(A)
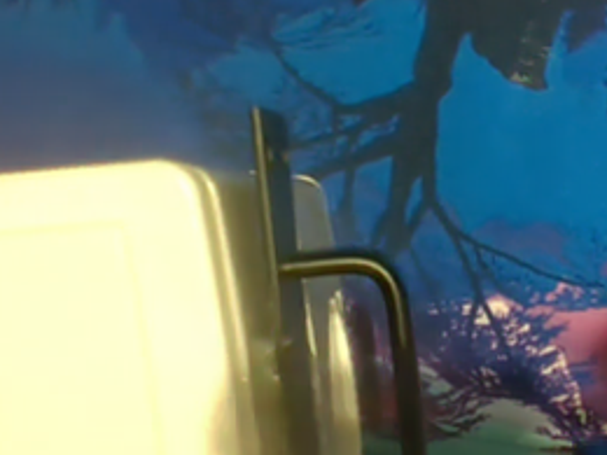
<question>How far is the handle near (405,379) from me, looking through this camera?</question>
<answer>24.0 centimeters</answer>
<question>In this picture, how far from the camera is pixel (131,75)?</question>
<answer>41.2 centimeters</answer>
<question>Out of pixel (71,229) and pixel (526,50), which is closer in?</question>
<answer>pixel (71,229)</answer>
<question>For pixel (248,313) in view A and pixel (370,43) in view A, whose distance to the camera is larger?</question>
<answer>pixel (370,43) in view A</answer>
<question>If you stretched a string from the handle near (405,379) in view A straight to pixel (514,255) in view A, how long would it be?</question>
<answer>16.6 centimeters</answer>
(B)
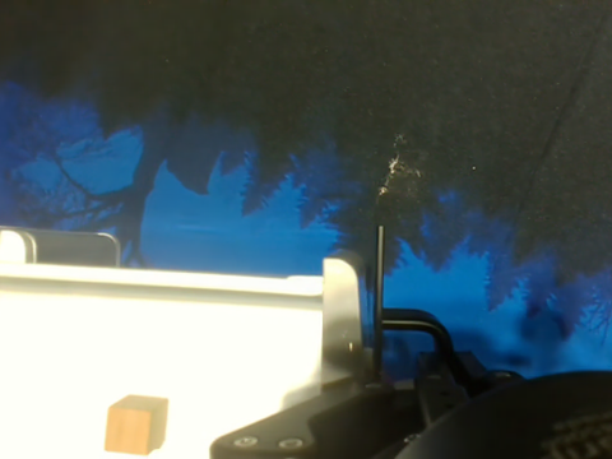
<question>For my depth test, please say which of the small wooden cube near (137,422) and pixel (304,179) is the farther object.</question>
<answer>pixel (304,179)</answer>
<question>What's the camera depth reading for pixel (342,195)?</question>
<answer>37.4 centimeters</answer>
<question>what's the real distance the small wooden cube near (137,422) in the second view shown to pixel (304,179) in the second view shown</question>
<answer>18.2 centimeters</answer>
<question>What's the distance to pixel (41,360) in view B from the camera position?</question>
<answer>27.8 centimeters</answer>
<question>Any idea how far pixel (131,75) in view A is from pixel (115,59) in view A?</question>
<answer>0.9 centimeters</answer>
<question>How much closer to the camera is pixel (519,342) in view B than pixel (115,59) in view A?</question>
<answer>5.6 centimeters</answer>
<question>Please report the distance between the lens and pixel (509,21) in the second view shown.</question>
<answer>36.1 centimeters</answer>
